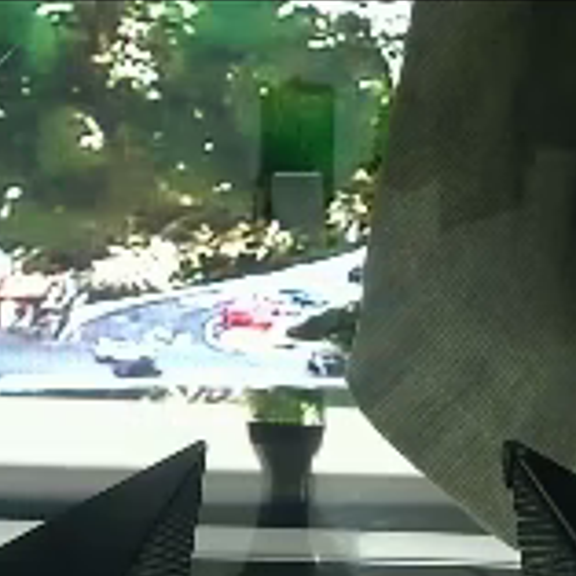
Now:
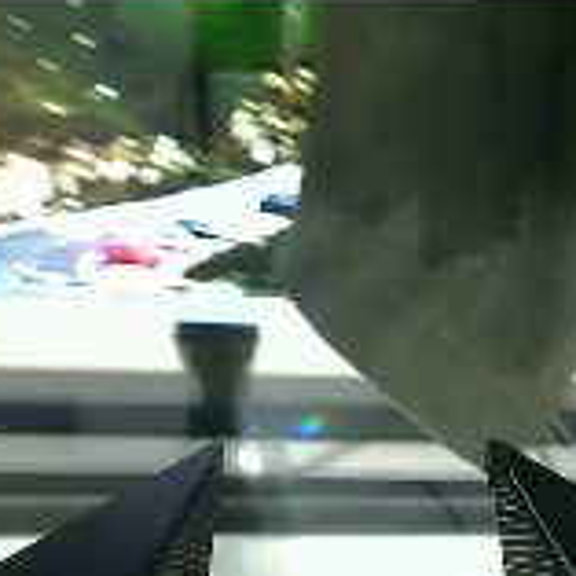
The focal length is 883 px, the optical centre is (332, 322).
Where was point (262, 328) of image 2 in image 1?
[330, 427]
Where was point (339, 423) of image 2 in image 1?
[399, 514]
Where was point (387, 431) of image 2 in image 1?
[442, 522]
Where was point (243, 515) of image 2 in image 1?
out of view
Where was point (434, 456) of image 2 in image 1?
[486, 547]
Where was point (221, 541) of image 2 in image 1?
out of view
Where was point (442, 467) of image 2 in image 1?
[493, 557]
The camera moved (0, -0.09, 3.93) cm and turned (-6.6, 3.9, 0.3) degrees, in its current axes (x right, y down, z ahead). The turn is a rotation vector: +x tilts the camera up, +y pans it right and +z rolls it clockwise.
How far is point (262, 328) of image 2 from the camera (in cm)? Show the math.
Match in image 1: (330, 427)
Lens distortion: small
Corrected for the turn = (330, 427) rotated by (6.6, -3.9, -0.3) degrees = (270, 325)
Parallax in x = 270 - 262 = 8 px, too small to triangulate
Estimated depth ≈ 29.1 cm
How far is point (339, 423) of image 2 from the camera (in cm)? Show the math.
Match in image 1: (399, 514)
Lens distortion: small
Corrected for the turn = (399, 514) rotated by (6.6, -3.9, -0.3) degrees = (339, 409)
Parallax in y = 409 - 423 = -14 px
Pixels from centre = 409 - 322 = 87 px
Depth = (focal length * move down - pixels from centre * move ahead) / parallax = (883 * (-0.09) - 87 * 3.93) / (-14) = (-79.47 - 341.91) / (-14) = -421.38 / (-14) = 30.1 cm
